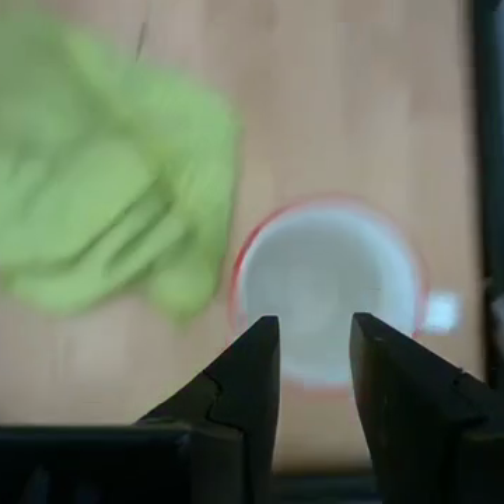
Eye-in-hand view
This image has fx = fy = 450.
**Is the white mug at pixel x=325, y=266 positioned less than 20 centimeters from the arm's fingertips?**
yes

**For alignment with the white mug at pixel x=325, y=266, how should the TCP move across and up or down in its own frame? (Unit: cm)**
right by 1.8 centimeters / down by 2.0 centimeters

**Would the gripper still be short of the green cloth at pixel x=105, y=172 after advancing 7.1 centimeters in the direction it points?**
yes

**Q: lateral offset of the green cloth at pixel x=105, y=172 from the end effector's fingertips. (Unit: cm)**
left by 10.2 centimeters

